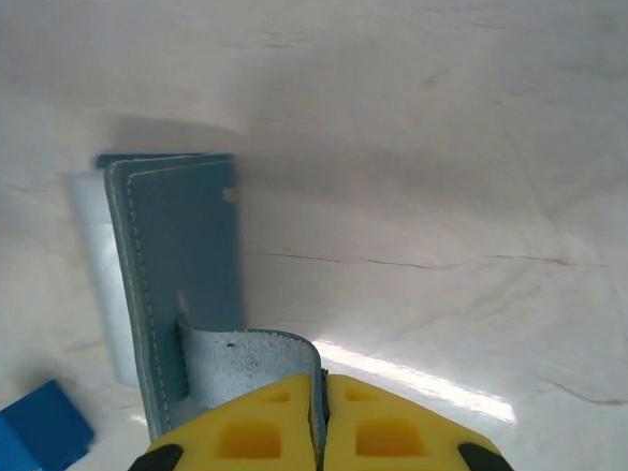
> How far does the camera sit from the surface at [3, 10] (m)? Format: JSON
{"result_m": 0.190}
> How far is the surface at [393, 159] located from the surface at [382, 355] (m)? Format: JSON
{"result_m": 0.077}
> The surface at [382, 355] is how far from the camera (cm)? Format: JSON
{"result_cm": 16.8}
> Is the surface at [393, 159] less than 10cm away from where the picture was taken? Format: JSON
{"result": false}
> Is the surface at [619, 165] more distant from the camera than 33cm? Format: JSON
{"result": false}
